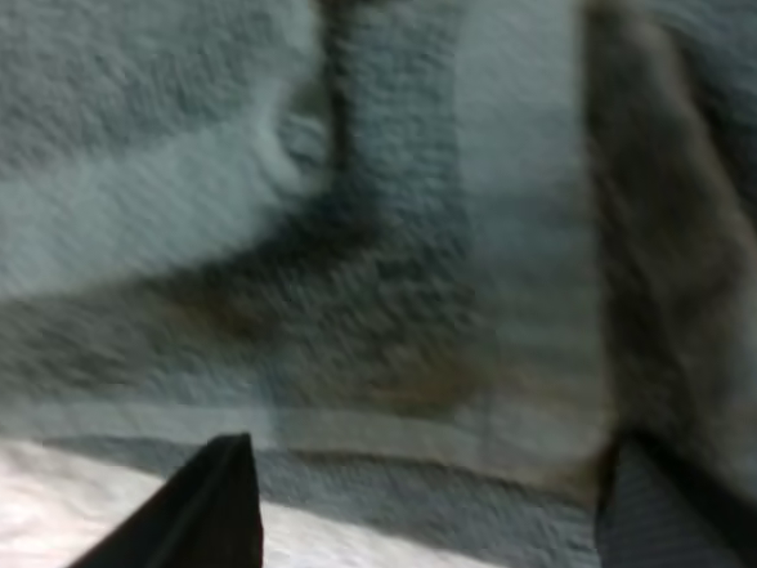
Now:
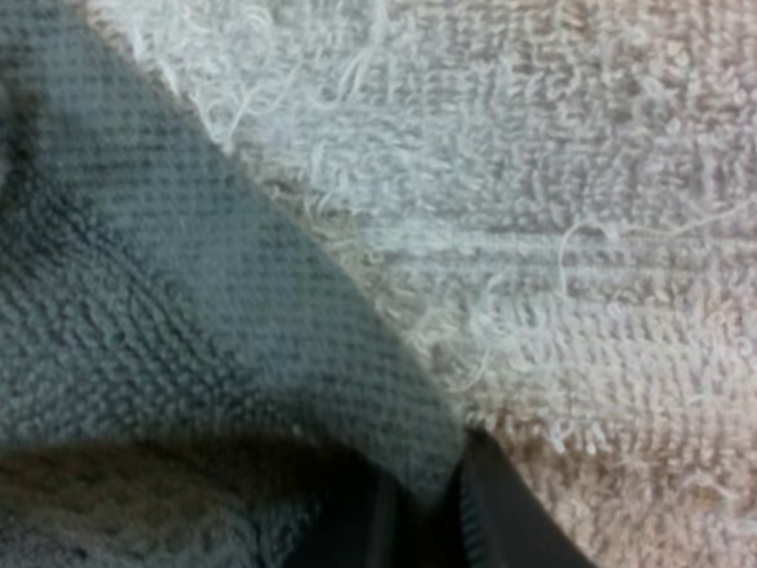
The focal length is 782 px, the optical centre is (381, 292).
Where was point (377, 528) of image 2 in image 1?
on the gripper
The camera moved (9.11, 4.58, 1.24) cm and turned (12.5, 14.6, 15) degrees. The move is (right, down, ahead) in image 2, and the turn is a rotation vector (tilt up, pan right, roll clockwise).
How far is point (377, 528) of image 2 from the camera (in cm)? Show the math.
Same point in image 1: it moves with the camera, so can't triangulate
Depth by eye ≈ 8.7 cm
